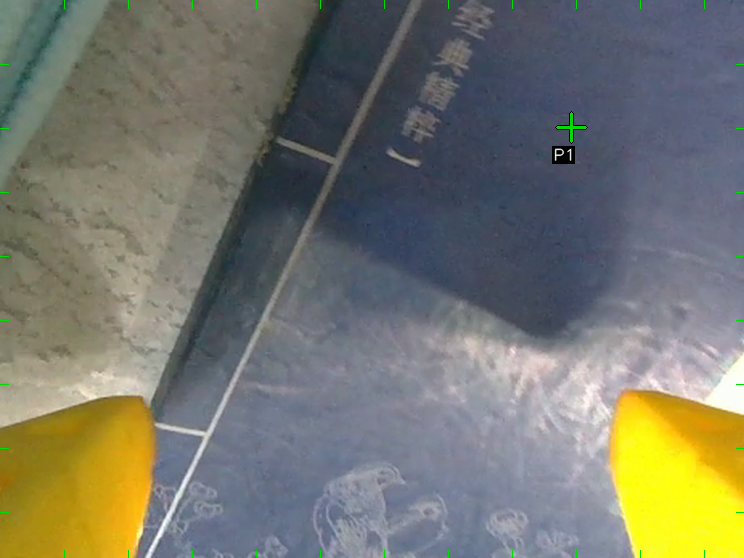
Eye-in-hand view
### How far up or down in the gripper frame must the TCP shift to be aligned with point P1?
up 40 millimeters

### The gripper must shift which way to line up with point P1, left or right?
right

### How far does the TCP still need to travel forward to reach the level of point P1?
21 millimeters

